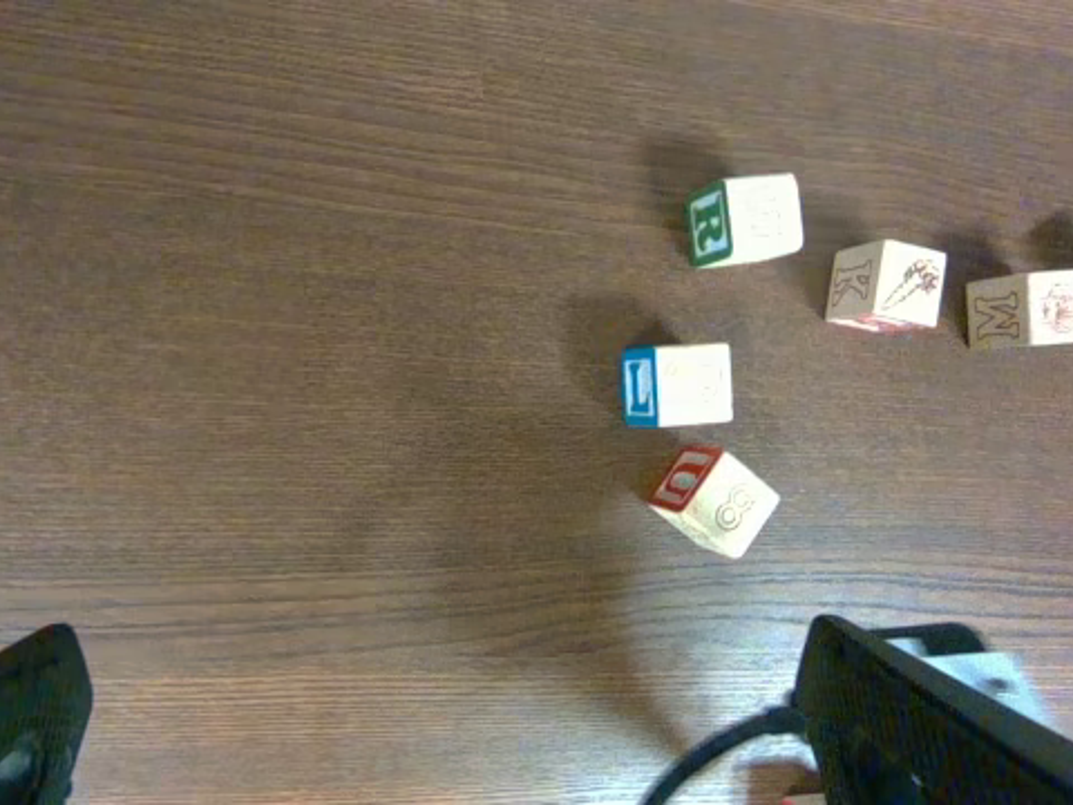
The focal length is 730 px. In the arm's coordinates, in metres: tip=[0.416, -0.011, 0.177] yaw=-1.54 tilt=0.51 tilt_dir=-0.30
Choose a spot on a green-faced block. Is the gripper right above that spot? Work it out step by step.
Green-faced block: at (707, 211)
Where the gripper would land: (361, 502)
Error right in the image ≈ 0.134 m
Error up in the image ≈ 0.115 m
Image right, in the arm's axes = (cos(yaw), sin(yaw)) = (cos(-1.54), sin(-1.54)) = (0.031, -1.000)
Image up, in the arm's axes = (-sin(yaw), cos(yaw)) = (1.000, 0.031)
Move = error right × image right + error up × image up = 0.134 × (0.031, -1.000) + 0.115 × (1.000, 0.031) = (0.119, -0.130) m
New position = tip + move = (0.416, -0.011) + (0.119, -0.130) = (0.535, -0.141) m
Length of the move = √(0.119² + (-0.130)²) = 0.176 m
Lined up (within 0.02 m)? 0.176 ≥ 0.02, so no
